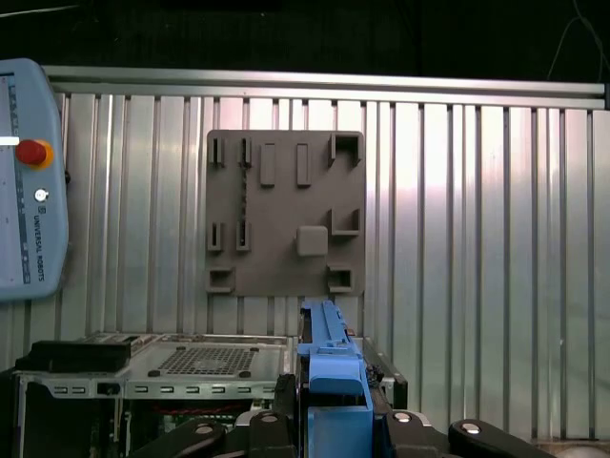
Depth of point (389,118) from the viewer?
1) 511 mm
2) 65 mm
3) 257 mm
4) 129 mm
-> 1
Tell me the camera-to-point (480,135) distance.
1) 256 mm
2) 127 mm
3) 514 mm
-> 3
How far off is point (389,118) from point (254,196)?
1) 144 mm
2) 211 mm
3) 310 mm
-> 2
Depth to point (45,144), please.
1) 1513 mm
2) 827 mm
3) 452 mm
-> 3
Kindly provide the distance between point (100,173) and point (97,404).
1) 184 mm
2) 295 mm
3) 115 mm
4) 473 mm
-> 2
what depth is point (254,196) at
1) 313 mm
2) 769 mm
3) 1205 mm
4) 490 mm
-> 4
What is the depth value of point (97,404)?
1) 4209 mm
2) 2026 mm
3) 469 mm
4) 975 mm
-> 3
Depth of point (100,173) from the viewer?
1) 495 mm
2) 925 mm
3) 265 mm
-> 1
